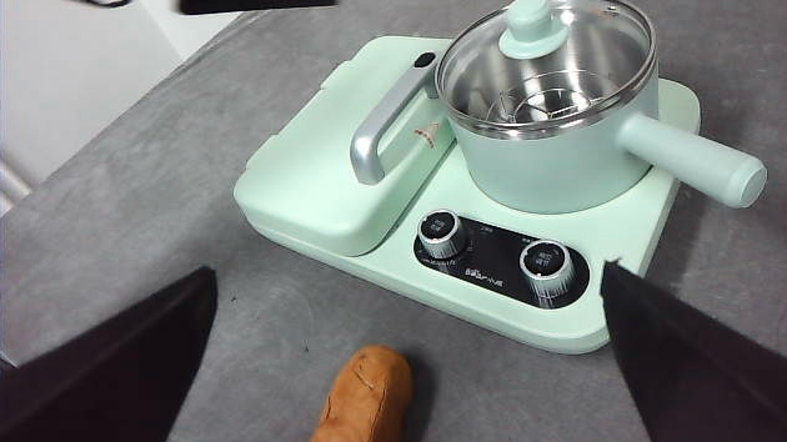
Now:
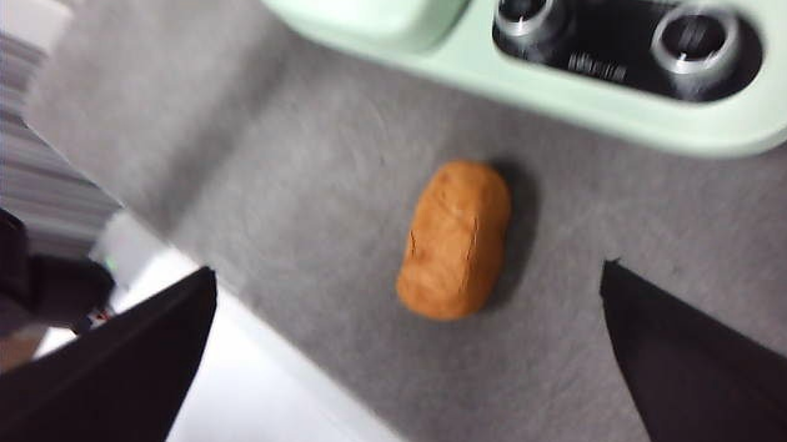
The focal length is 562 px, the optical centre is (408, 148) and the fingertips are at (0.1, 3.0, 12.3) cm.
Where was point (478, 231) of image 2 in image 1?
[385, 401]
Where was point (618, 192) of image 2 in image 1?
[496, 385]
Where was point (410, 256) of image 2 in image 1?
[324, 420]
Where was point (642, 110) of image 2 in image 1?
[511, 309]
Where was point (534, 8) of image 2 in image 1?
[444, 231]
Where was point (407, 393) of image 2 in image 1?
out of view
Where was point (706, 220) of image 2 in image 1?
[557, 409]
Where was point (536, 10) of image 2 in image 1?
[446, 233]
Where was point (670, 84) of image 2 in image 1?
[531, 292]
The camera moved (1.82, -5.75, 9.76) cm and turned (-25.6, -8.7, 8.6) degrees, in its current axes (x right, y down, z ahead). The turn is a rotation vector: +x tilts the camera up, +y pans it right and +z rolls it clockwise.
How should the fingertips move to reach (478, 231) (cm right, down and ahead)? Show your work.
In image 1: (385, 401)
Lens distortion: small
Without the rotation = (385, 401) rotated by (25.6, 8.7, -8.6) degrees = (487, 130)
Disparity in y = 130 - 231 = -101 px
Pixels from centre = 130 - 148 = -18 px
Depth = (focal length * move down - pixels from centre * move ahead) / disparity = (562 * (-5.75) - (-18) * 9.76) / (-101) = (-3231.5 - (-175.68)) / (-101) = -3055.82 / (-101) = 30.3 cm
Right of the camera = (x - centre x) * depth / focal length = (478 - 408) * 30.3 / 562 = 3.8 cm
Down from the camera = (y - centre y) * depth / focal length = (231 - 148) * 30.3 / 562 = 4.5 cm
Offset = (right, down, depth) - fingertips = (3.8, 4.5, 30.3) - (0.1, 3.0, 12.3) = (3.7, 1.5, 18.0) cm
If I closed now, would that point be between the fingertips? no
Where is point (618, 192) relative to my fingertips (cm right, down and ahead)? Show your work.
In image 1: (496, 385)
Lens distortion: small
Without the rotation = (496, 385) rotated by (25.6, 8.7, -8.6) degrees = (592, 104)
Disparity in y = 104 - 192 = -88 px
Pixels from centre = 104 - 148 = -44 px
Depth = (focal length * move down - pixels from centre * move ahead) / disparity = (562 * (-5.75) - (-44) * 9.76) / (-88) = (-3231.5 - (-429.44)) / (-88) = -2802.06 / (-88) = 31.8 cm
Right of the camera = (x - centre x) * depth / focal length = (618 - 408) * 31.8 / 562 = 11.9 cm
Down from the camera = (y - centre y) * depth / focal length = (192 - 148) * 31.8 / 562 = 2.5 cm
Offset = (right, down, depth) - fingertips = (11.9, 2.5, 31.8) - (0.1, 3.0, 12.3) = (11.8, -0.5, 19.5) cm
If I closed now, would that point be between the fingertips? no
